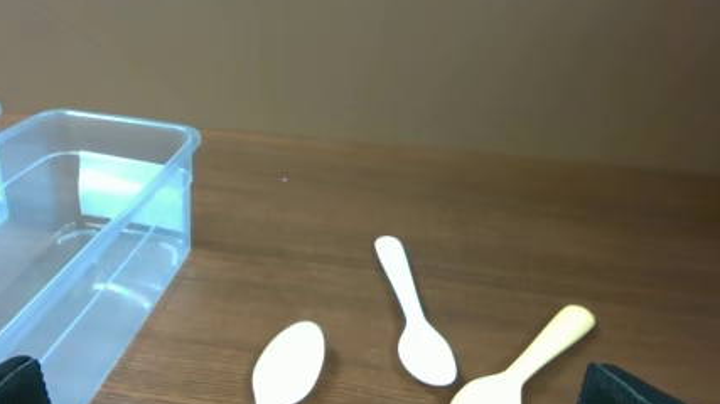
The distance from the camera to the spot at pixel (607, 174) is 0.628 m.
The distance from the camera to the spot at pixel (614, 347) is 0.386 m.
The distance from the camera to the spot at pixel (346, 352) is 0.352 m.
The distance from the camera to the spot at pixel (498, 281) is 0.436 m.
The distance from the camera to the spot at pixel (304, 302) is 0.388 m.
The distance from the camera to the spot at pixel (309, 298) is 0.392 m.
